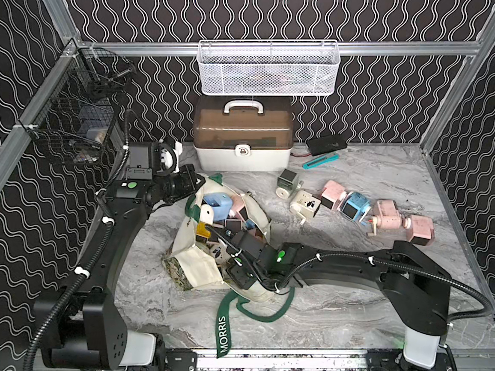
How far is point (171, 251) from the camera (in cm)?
83.0
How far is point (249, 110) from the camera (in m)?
1.029
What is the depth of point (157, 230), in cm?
99.8
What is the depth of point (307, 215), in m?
1.014
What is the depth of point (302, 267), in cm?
57.6
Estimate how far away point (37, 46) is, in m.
0.806
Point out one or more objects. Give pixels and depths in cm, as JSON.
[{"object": "cream white pencil sharpener", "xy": [303, 204], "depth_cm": 100.3}, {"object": "green pencil sharpener", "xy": [287, 181], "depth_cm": 101.5}, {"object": "white wire mesh basket", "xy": [308, 65], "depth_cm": 61.1}, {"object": "brown lid white toolbox", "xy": [240, 133], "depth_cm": 109.2}, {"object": "teal utility knife", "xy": [317, 161], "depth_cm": 116.6}, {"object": "black wire basket", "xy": [72, 121], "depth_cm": 95.3}]
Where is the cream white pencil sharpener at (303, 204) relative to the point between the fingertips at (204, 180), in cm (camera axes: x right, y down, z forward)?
28.3, 7.8, 17.6
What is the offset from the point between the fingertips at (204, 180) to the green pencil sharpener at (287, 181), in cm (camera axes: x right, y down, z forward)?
23.3, 0.4, 18.8
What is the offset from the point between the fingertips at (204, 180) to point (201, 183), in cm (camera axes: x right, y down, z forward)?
-0.4, 0.8, -2.6
